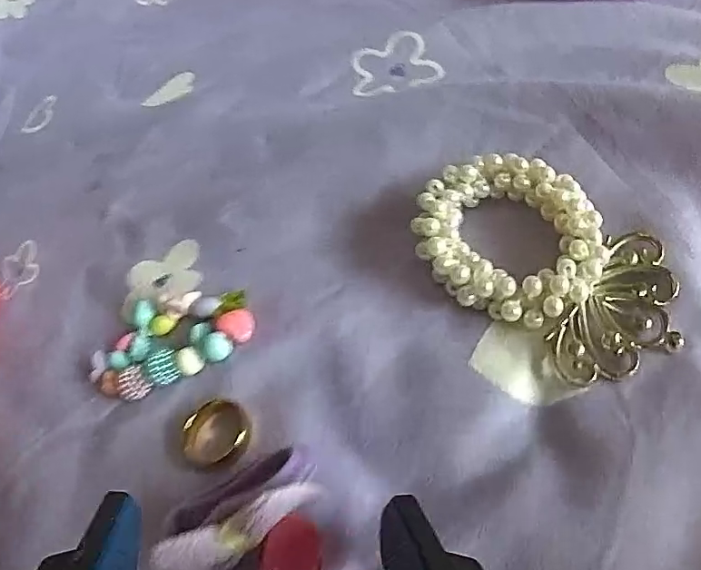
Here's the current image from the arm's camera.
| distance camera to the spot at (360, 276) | 18.5 centimeters |
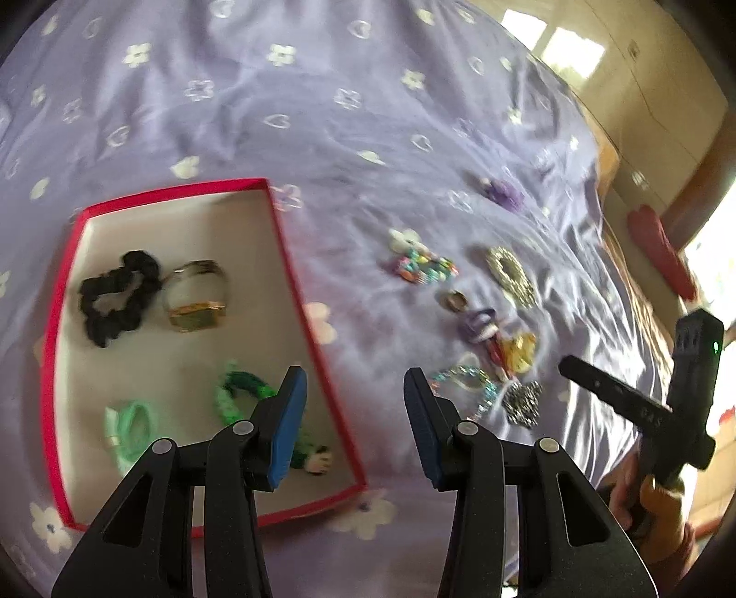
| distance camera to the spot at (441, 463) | 6.7 centimeters |
